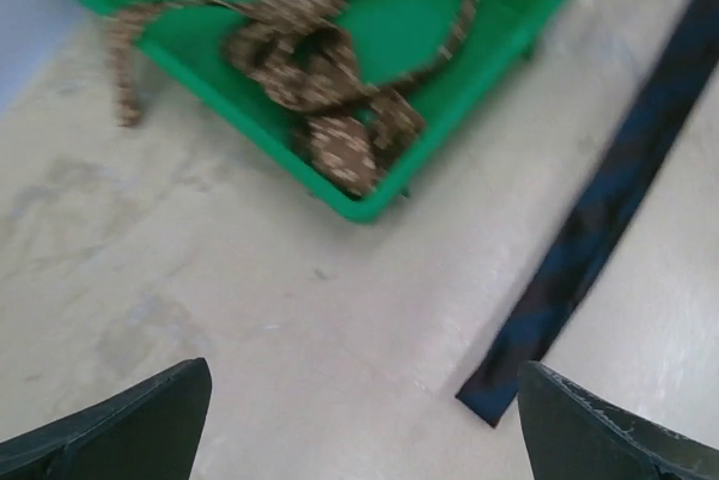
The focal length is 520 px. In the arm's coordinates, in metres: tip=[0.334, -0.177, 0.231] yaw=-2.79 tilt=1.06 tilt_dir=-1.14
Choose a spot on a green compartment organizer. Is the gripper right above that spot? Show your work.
Green compartment organizer: pixel (396, 24)
Where the gripper would land: (418, 388)
Gap right in the image ~ -0.016 m
Gap up in the image ~ 0.301 m
Image right, in the arm's axes = (cos(yaw), sin(yaw)) = (cos(-2.79), sin(-2.79)) = (-0.939, -0.344)
Image up, in the arm's axes = (-sin(yaw), cos(yaw)) = (0.344, -0.939)
Move = gap right * image right + gap up * image up = -0.016 * (-0.939, -0.344) + 0.301 * (0.344, -0.939) = (0.119, -0.277) m
New position = tip + move = (0.334, -0.177) + (0.119, -0.277) = (0.453, -0.454) m
Distance to move = sqrt(0.119**2 + (-0.277)**2) = 0.301 m
Lined up (within 0.02 m)? 0.301 >= 0.02, so no
